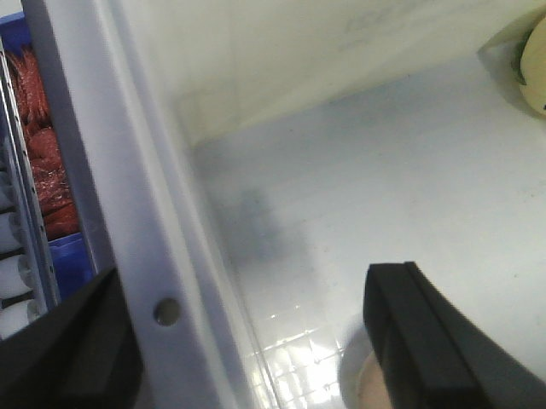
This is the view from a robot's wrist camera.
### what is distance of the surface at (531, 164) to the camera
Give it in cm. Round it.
34 centimetres

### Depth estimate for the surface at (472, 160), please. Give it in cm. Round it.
34 centimetres

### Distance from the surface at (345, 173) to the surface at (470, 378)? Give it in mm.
270 millimetres

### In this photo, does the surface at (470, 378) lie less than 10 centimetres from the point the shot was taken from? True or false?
true

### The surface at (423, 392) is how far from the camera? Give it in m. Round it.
0.07 metres

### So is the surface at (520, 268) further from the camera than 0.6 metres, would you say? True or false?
false

